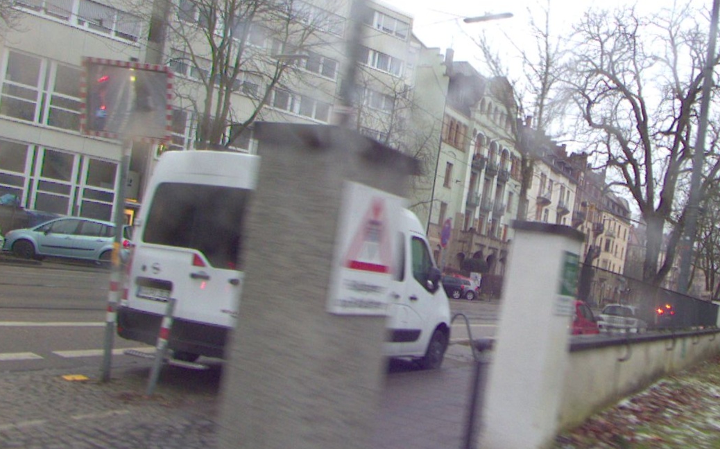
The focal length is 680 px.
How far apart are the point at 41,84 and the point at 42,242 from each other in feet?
38.3

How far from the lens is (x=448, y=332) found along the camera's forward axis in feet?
37.2

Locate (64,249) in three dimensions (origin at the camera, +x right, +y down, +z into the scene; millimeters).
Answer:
(-9474, 870, 24016)

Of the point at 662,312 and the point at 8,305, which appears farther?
the point at 8,305

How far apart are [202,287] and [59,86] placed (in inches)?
1317

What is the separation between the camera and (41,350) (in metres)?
8.77

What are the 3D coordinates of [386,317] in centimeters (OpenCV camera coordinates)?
(13, 40, 306)

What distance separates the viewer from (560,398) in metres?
5.52

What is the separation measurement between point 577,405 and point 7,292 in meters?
11.4

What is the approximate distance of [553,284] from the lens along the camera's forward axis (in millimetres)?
5269

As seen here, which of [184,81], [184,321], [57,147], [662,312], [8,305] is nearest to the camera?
[184,321]

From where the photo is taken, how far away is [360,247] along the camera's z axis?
286 cm

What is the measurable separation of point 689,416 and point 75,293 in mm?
12361

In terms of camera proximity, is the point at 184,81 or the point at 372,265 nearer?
the point at 372,265

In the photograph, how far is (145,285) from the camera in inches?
304

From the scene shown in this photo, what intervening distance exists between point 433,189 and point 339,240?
55.9 m

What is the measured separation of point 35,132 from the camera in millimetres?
32818

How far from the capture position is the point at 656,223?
31.2 meters

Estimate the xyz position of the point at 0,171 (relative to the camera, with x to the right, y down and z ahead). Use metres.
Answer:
(-15.22, -2.10, 32.31)

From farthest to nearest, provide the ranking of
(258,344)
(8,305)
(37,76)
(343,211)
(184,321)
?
(37,76) > (8,305) > (184,321) > (258,344) > (343,211)

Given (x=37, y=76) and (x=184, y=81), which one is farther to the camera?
(x=184, y=81)

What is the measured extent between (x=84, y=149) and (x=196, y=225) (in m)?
28.3

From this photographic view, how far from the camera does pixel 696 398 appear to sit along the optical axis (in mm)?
9414
